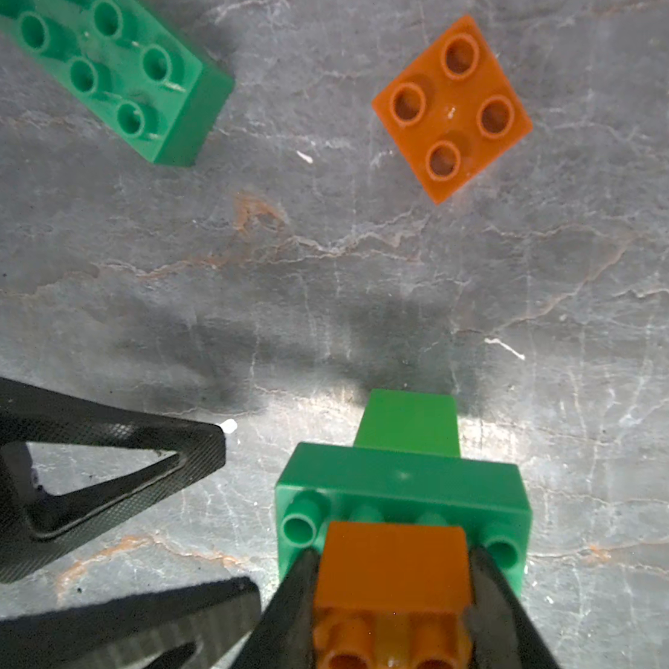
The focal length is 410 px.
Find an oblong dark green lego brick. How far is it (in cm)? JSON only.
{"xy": [338, 484], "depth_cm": 10.2}
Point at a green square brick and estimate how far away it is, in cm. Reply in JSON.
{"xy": [116, 56], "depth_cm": 11.5}
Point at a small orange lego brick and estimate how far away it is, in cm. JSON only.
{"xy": [451, 112], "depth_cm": 10.8}
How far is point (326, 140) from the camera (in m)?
0.132
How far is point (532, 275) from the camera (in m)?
0.136
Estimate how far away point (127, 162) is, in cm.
14.2
